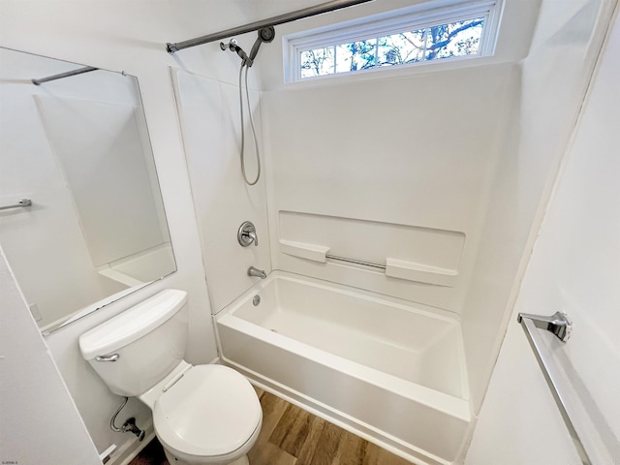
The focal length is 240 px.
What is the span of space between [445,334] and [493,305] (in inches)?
28.5

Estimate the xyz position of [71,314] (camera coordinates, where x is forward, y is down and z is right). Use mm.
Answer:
(972, 330, -962)

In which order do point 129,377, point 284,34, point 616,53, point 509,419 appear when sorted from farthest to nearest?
point 284,34
point 129,377
point 509,419
point 616,53

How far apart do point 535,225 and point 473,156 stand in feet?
2.56

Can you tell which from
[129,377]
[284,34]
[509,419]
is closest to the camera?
[509,419]

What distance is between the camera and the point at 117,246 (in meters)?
1.16

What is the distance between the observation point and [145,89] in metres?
1.08

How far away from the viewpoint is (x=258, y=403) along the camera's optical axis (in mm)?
1089

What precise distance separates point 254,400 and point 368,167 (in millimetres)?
1452

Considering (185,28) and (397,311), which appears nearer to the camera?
(185,28)

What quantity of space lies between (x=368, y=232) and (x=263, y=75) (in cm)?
134

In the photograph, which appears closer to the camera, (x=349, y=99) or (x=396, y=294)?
(x=349, y=99)

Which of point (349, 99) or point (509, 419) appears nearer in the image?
point (509, 419)

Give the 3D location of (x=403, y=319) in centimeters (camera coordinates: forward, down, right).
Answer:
(176, 63, 68)

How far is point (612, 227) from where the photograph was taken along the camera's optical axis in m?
0.45

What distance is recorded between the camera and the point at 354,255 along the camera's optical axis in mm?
1852

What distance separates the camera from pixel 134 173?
116cm

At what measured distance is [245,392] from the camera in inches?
44.7

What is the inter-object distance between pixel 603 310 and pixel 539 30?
1235mm

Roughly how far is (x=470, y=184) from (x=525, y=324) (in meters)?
1.03

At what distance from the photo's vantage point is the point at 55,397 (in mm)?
432

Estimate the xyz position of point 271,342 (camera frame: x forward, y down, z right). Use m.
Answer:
(1.45, 0.66, -0.23)

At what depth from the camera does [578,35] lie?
632mm
